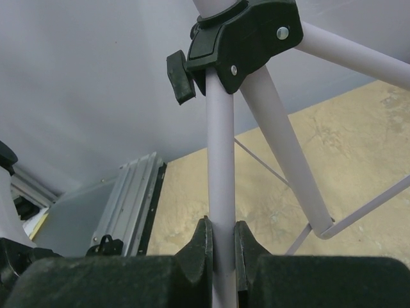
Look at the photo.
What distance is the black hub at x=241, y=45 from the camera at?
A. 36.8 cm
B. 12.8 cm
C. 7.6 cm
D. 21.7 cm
B. 12.8 cm
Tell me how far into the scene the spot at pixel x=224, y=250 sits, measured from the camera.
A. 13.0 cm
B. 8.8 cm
A. 13.0 cm
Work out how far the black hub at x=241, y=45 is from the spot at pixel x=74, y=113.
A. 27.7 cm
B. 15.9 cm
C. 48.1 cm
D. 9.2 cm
C. 48.1 cm
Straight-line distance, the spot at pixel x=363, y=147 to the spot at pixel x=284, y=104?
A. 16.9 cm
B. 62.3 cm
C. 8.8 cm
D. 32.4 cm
A. 16.9 cm
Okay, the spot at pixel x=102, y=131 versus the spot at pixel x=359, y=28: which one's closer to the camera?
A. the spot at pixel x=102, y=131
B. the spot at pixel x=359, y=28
B. the spot at pixel x=359, y=28
